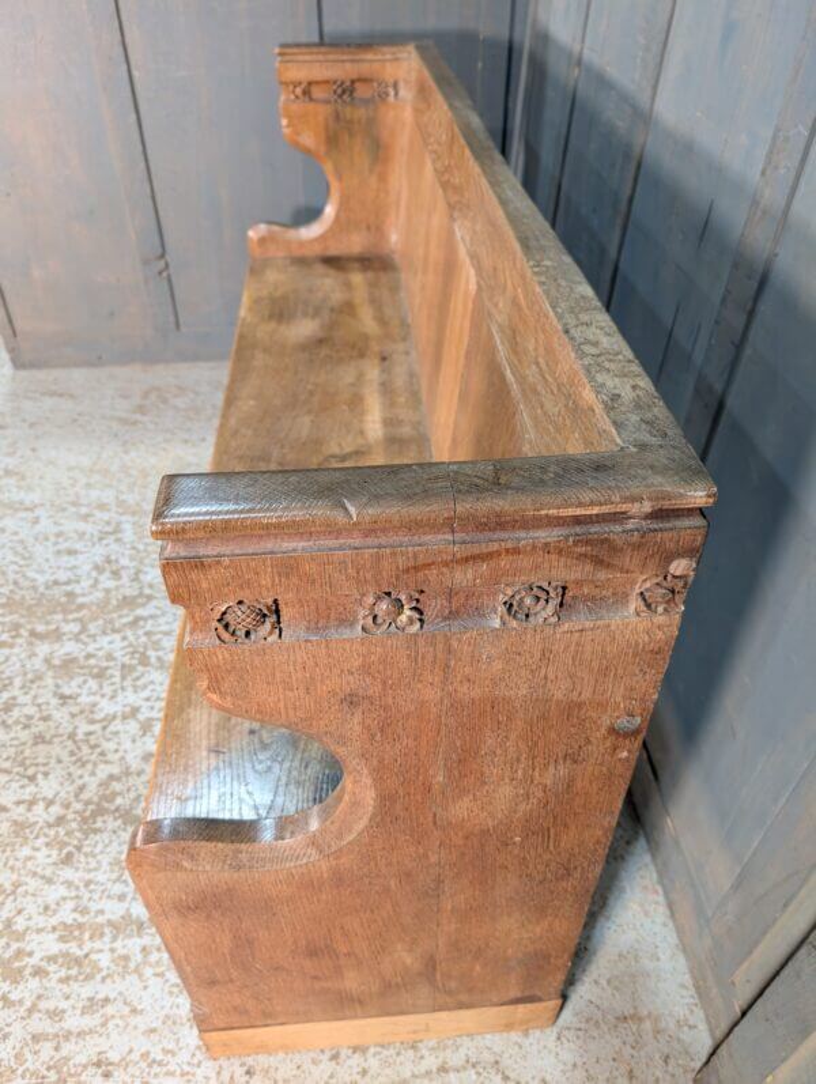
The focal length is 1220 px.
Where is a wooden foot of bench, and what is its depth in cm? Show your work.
Position in the image: (381, 1030)
Edges: (204, 1043), (558, 1011)
Size in the image = sqrt((558 - 204)^2 + (1043 - 1011)^2) = 355 px
Actual size ≈ 49.6 cm
Depth = focal length * actual size / size in the image = 1220 * 49.6 / 355 = 170.5 cm
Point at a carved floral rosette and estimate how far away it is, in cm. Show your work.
Position in the image: (248, 622)
Edges: (215, 624), (279, 619)
Size in the image = sqrt((279 - 215)^2 + (624 - 619)^2) = 64 px
Actual size ≈ 6.0 cm
Depth = focal length * actual size / size in the image = 1220 * 6.0 / 64 = 114.4 cm
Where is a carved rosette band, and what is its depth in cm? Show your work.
Position in the image: (415, 611)
Edges: (211, 627), (684, 595)
Size in the image = sqrt((684 - 211)^2 + (627 - 595)^2) = 474 px
Actual size ≈ 44.7 cm
Depth = focal length * actual size / size in the image = 1220 * 44.7 / 474 = 115.1 cm
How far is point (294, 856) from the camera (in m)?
1.392
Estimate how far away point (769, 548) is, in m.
1.537
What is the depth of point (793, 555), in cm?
148.1
